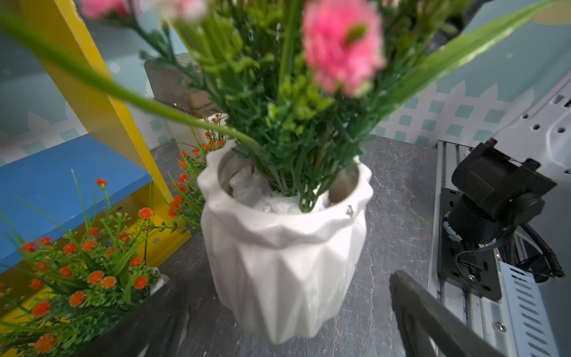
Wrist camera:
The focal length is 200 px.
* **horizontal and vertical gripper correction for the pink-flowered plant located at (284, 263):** 2 mm to the left; 28 mm up.
